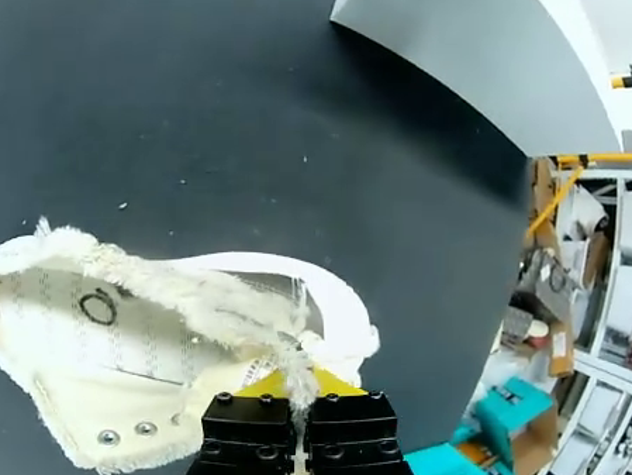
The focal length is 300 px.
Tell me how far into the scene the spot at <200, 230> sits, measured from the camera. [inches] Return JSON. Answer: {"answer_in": 6.8}
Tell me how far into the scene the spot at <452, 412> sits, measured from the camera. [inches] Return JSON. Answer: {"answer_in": 11.2}
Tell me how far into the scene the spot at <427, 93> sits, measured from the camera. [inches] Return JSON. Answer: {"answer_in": 9.1}
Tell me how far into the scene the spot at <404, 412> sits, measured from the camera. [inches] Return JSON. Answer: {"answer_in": 9.9}
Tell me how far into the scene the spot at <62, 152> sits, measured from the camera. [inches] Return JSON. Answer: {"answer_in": 5.3}
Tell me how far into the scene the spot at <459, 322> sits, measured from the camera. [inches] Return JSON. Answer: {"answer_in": 10.5}
